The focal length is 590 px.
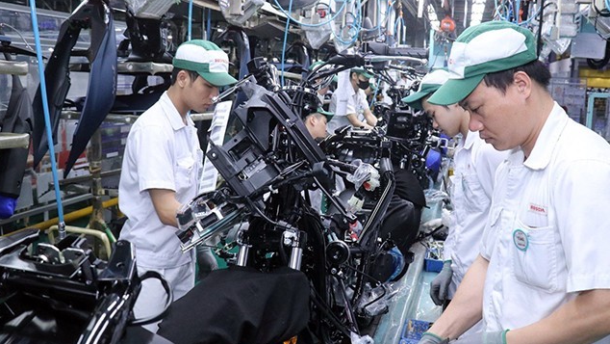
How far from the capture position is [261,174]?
87.4 inches

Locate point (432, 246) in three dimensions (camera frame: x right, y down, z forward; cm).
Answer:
(125, 72, 580)

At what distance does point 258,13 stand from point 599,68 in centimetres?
775

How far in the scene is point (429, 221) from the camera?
21.9 feet

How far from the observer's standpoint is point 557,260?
1529 millimetres

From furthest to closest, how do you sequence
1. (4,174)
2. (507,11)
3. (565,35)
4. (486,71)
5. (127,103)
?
(507,11), (565,35), (127,103), (4,174), (486,71)

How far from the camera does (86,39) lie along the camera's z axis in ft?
19.7

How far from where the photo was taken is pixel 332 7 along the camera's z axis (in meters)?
8.04

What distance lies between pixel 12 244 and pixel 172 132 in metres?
1.75

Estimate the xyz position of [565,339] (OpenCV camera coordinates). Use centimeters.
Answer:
(65, 42, 148)

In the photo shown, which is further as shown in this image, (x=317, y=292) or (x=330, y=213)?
(x=330, y=213)

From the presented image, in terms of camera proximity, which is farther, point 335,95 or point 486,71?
point 335,95

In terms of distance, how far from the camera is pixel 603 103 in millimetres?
11016

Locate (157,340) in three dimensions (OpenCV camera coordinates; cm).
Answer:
(-29, 33, 117)

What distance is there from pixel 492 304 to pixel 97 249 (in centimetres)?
287

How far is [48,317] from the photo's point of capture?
113 centimetres

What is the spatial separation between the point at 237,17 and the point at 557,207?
414 centimetres

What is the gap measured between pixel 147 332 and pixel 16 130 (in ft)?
9.43

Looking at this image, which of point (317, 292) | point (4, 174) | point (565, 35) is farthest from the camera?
point (565, 35)

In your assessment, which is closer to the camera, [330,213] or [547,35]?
[330,213]

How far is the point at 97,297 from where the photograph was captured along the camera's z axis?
3.62 ft

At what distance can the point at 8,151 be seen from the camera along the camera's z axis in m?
3.21

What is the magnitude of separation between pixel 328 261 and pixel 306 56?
6087mm
